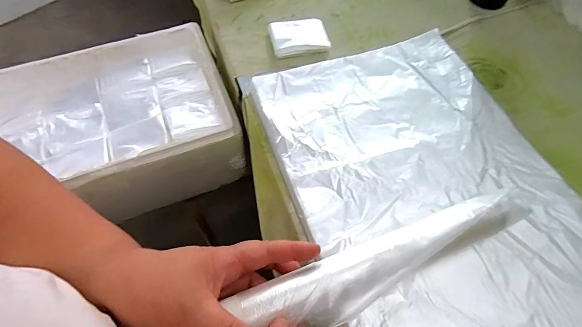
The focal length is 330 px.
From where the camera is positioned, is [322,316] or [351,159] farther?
[351,159]

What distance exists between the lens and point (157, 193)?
54.3 centimetres

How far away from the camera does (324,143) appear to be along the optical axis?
1.355 feet

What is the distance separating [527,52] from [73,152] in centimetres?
71.9

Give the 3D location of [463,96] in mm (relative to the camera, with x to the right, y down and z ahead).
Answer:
(236, -91, 449)

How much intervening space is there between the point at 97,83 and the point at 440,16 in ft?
1.971

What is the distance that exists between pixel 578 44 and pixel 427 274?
0.486m

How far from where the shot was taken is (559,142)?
434mm

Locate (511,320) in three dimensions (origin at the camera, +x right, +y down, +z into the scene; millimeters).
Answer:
(211, 150, 314)

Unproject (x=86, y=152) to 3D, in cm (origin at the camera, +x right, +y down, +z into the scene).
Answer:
(-30.8, -1.7, 49.5)

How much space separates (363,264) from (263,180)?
0.610 ft

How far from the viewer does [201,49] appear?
576 millimetres

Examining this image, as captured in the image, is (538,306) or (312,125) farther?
(312,125)

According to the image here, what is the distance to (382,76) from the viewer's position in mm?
467

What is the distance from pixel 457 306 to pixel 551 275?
107mm

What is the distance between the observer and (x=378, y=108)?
1.443 ft

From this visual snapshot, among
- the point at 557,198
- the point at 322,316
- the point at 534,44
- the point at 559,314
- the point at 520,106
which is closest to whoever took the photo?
the point at 322,316

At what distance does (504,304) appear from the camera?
1.057 ft

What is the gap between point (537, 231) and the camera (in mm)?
357

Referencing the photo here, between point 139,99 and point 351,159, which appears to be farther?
point 139,99

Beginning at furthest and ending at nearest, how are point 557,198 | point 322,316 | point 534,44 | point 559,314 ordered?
1. point 534,44
2. point 557,198
3. point 559,314
4. point 322,316

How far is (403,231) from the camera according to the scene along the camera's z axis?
0.315 metres

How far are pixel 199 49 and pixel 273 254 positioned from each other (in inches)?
17.12
